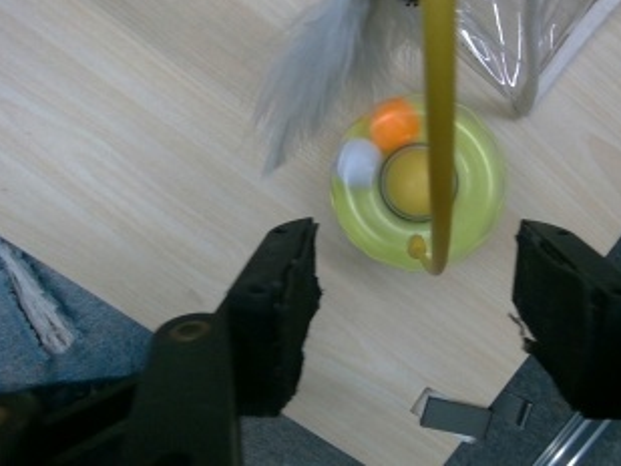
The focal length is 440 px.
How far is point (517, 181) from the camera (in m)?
0.269
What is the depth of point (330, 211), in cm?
26.3
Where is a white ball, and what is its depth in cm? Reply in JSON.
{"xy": [358, 163], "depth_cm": 20.9}
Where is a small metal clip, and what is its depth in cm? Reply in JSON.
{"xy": [465, 414], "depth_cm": 28.3}
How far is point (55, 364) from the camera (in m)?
0.283
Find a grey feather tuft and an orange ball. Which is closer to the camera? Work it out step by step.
Grey feather tuft: at (314, 45), depth ≈ 24.8 cm
Orange ball: at (394, 123), depth ≈ 20.8 cm
Comparison: 20.8 < 24.8
Closer: orange ball
